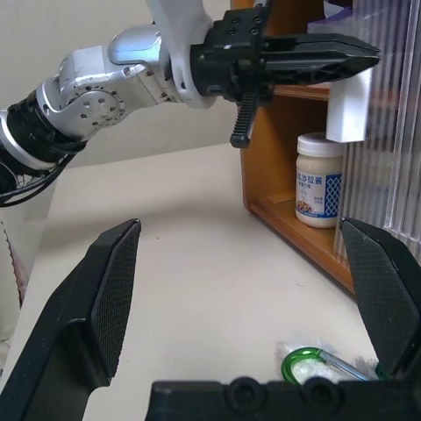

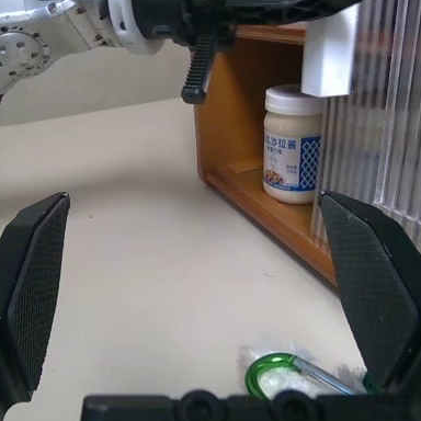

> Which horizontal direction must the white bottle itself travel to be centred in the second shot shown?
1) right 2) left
2
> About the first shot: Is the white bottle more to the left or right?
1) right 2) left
1
